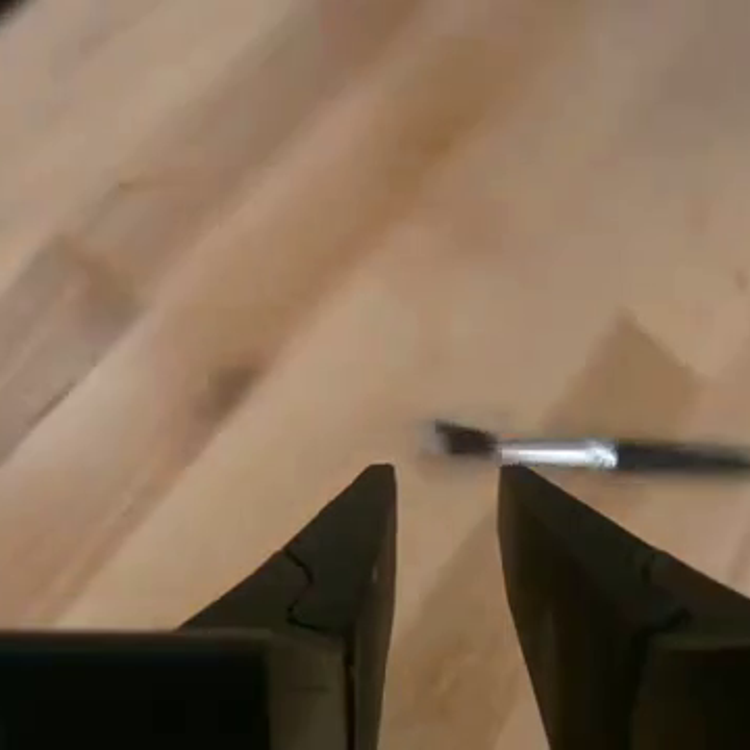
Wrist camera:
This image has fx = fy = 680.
**Question:** To get my fingers lined up with the small brush @ (657, 457), which way and how far do I move sideways?
**Answer:** 3.7 inches right.

**Question:** In gripper-forward terms, how far away is the small brush @ (657, 457) from the tips?
**Answer:** Approximately 5.5 inches.

